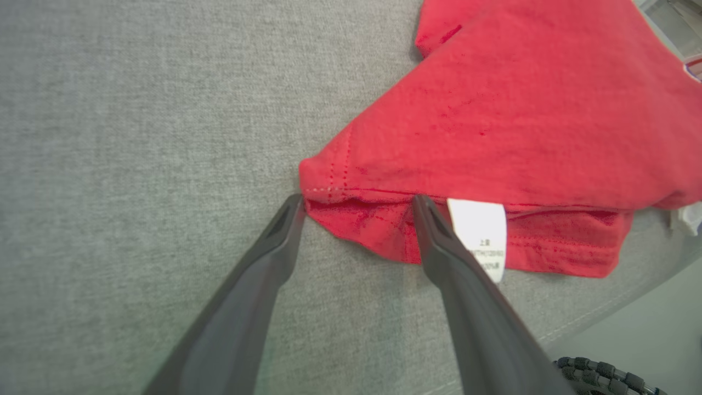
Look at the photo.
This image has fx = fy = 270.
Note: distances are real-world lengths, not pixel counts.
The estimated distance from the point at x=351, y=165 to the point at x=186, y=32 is 8.9 cm.
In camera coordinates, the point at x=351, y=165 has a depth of 9.9 cm.
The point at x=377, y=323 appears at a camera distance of 10.4 cm.
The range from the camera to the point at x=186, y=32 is 10.8 cm.
